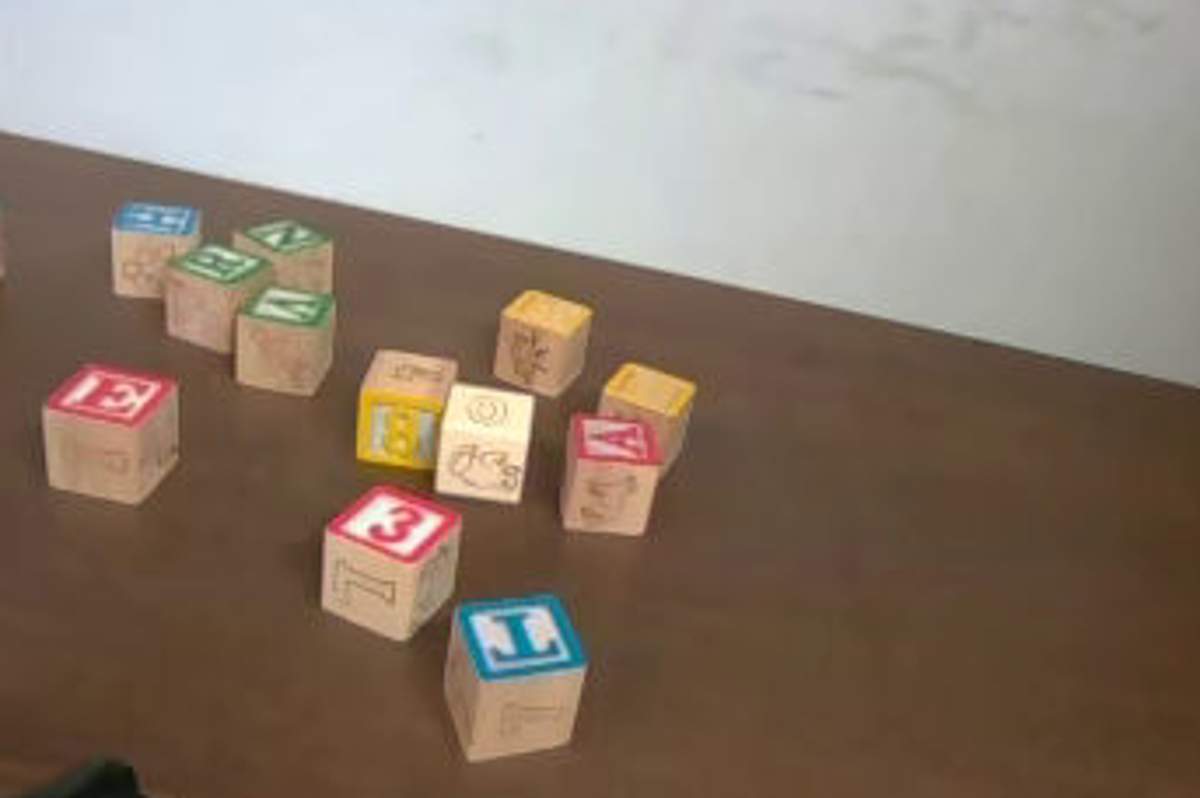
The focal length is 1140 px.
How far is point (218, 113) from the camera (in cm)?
58.6
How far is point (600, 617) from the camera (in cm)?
37.2
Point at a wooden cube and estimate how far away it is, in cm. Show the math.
Location: (516, 677)
Opposite edges: (507, 599), (523, 749)
Size in pixels = √((523 - 507)² + (749 - 599)²) = 151 px
Actual size ≈ 4.1 cm
Distance = focal length × actual size / size in pixels = 1140 × 4.1 / 151 = 31.0 cm
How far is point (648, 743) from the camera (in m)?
0.33
